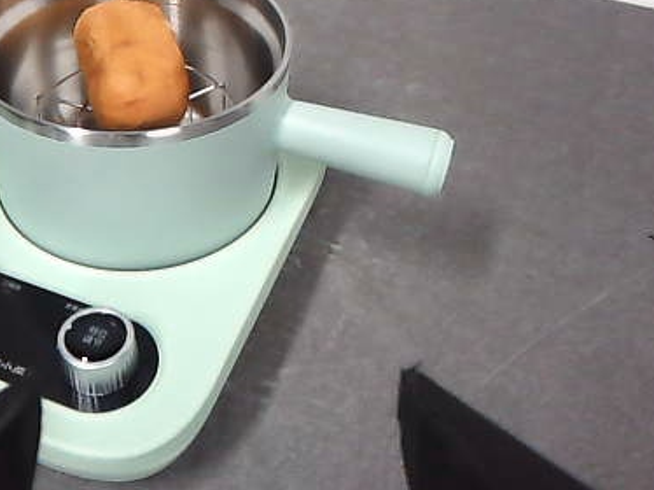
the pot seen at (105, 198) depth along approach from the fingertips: 22.5 cm
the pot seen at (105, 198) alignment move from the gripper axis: 5.1 cm left / 5.1 cm down
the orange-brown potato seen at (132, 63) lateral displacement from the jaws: 4.1 cm left
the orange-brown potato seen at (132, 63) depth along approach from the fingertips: 26.8 cm
